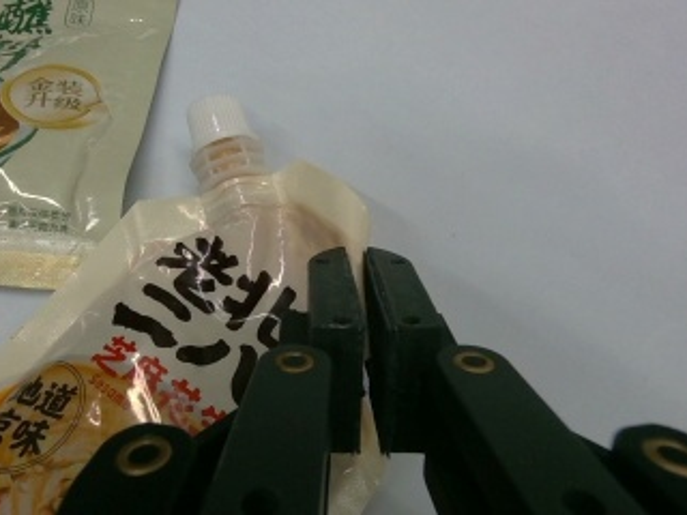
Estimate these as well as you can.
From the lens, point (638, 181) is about 7 inches away.
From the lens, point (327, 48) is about 7 inches away.
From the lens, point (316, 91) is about 7 inches away.
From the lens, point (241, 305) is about 4 inches away.
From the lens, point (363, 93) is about 7 inches away.
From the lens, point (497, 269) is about 6 inches away.
